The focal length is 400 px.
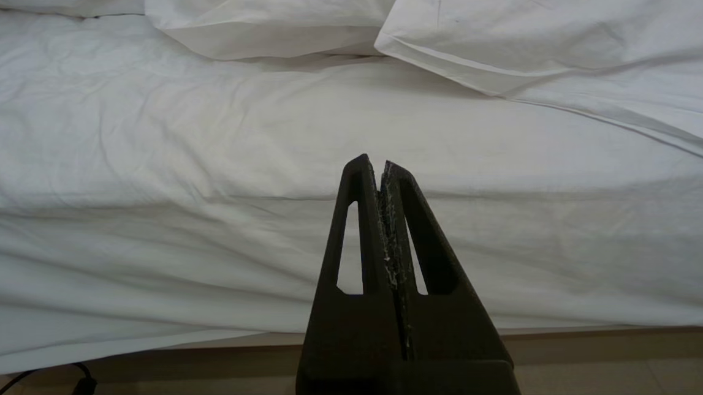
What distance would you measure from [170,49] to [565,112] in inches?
18.40

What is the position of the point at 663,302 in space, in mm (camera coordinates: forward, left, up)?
(457, -358, -121)

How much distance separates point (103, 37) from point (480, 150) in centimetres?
52.0

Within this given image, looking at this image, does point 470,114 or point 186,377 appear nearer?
point 470,114

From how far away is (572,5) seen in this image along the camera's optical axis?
0.354m

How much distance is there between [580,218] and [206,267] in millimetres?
380

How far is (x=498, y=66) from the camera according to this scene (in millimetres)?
370

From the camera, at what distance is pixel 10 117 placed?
1.290 feet

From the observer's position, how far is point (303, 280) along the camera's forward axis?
1.397ft

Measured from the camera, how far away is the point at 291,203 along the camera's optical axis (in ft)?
1.214

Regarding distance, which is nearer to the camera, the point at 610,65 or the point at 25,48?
the point at 610,65

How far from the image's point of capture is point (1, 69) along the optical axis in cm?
47.3

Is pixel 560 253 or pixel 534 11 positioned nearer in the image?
pixel 534 11

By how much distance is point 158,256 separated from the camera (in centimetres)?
41.0

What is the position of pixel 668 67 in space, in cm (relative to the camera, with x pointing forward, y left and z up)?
(39.6, -31.8, 13.1)

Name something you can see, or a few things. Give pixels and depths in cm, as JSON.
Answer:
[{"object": "bed", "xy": [284, 247], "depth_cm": 39.5}]

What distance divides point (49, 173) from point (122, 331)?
0.215 meters

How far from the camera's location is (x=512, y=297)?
441mm
